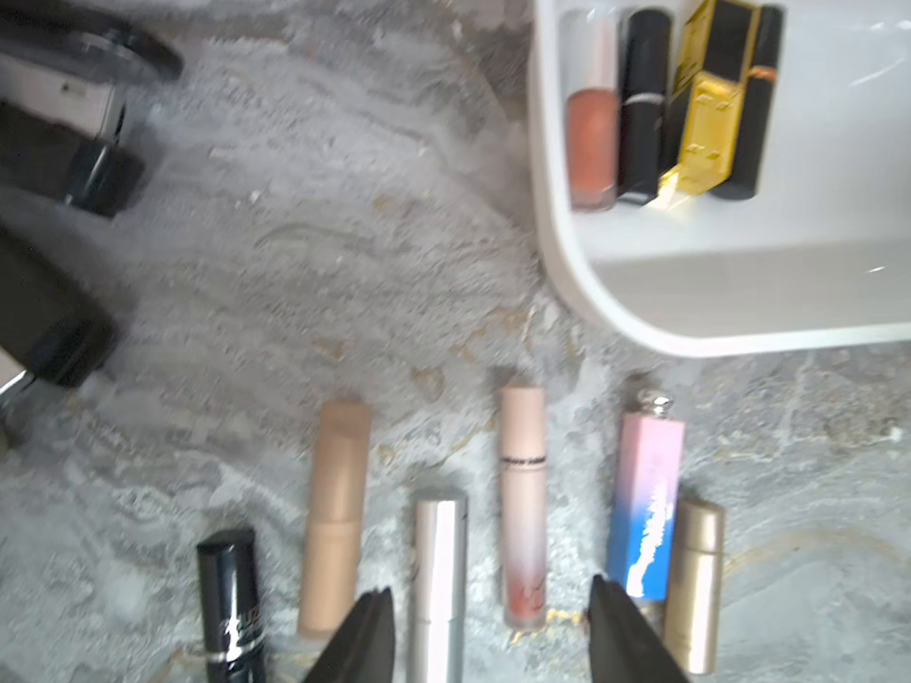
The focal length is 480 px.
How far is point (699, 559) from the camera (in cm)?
20.0
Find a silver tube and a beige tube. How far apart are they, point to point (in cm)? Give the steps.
Silver tube: pixel (438, 568), depth ≈ 18.2 cm
Beige tube: pixel (342, 445), depth ≈ 18.4 cm
Difference in the image plane ≈ 5.7 cm
Depth difference = 18.4 − 18.2 = 0.2 cm
Total distance = √(difference in the image plane² + depth difference²) = √(5.7² + 0.2²) = 5.7 cm
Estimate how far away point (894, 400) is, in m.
0.235
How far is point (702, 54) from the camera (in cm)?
19.9
